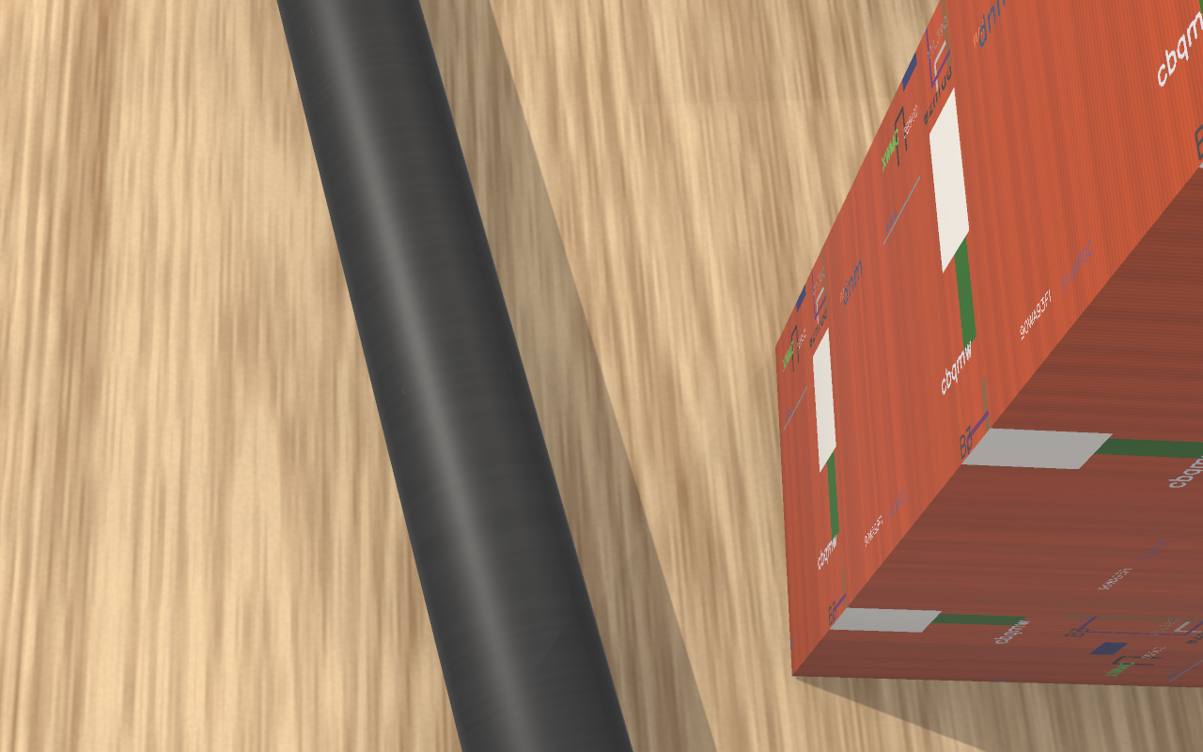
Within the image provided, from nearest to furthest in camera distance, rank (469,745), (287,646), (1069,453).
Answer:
1. (1069,453)
2. (469,745)
3. (287,646)

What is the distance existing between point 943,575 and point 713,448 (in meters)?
0.070

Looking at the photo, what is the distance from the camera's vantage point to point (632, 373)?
0.310 meters

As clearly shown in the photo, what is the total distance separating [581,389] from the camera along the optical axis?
307 mm

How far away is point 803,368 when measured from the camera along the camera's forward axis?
29.2 centimetres

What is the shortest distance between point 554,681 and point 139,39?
148mm

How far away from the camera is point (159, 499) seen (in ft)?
0.951

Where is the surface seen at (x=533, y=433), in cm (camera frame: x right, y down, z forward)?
(-1.1, 0.9, 28.0)

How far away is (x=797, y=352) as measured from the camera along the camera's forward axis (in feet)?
0.972

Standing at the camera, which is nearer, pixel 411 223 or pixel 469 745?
pixel 469 745

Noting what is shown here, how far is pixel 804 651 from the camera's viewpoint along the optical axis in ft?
0.922

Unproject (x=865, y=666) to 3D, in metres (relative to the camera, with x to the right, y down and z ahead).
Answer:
(0.042, 0.047, 0.284)

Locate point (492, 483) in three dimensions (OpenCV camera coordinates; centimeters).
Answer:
(-1.7, 1.6, 27.1)

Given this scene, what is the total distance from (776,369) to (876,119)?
5.9 centimetres

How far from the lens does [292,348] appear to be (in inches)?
11.98

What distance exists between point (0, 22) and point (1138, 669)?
0.753ft

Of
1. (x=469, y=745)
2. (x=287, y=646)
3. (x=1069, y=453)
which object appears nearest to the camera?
(x=1069, y=453)

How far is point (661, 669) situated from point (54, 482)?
4.06 inches

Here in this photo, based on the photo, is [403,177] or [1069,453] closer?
[1069,453]

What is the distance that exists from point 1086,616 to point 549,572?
0.261ft

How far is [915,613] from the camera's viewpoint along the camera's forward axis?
0.259m

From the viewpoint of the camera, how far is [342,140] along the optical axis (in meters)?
0.297
